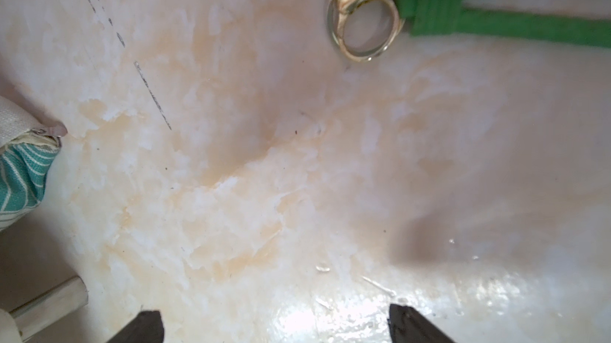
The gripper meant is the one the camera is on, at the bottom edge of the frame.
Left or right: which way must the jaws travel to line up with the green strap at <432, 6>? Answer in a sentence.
Measured against the claw, the green strap at <432, 6> lies right.
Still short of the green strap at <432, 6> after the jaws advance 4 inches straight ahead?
No
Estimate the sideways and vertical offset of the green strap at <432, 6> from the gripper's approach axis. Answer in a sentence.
Aligning the claw with the green strap at <432, 6> in the gripper frame takes 2.1 inches to the right and 4.0 inches up.
